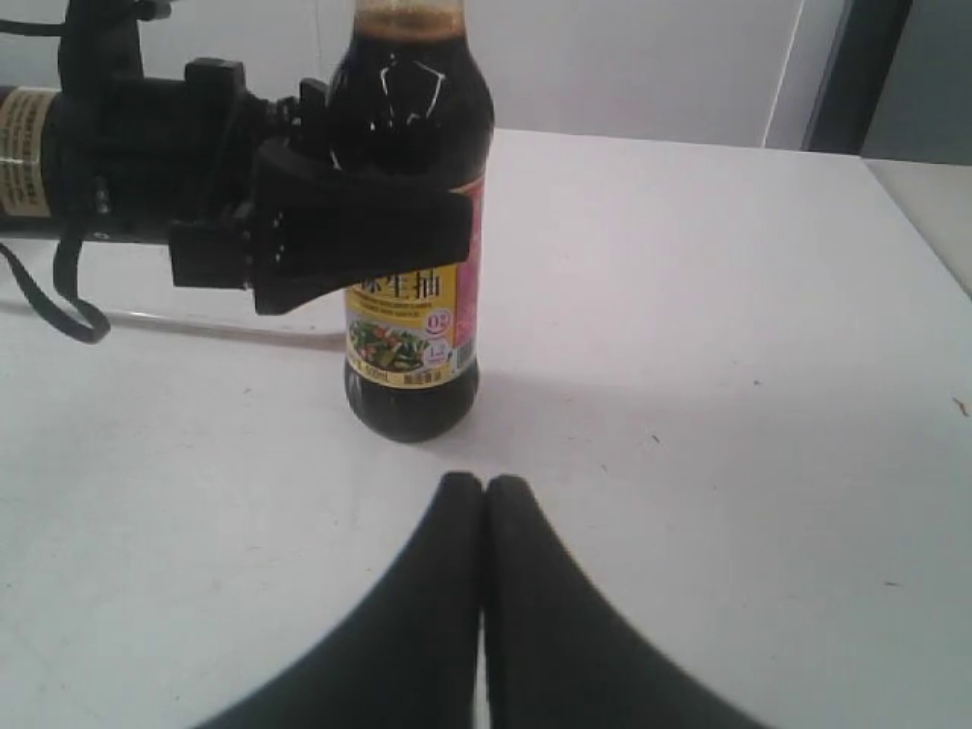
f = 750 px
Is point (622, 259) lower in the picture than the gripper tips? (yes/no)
No.
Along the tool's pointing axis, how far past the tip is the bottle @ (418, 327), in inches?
7.2
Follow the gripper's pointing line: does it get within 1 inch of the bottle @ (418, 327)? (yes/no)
No.
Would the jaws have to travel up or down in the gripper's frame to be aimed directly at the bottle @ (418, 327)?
down
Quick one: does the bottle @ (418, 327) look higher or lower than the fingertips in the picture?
Higher.
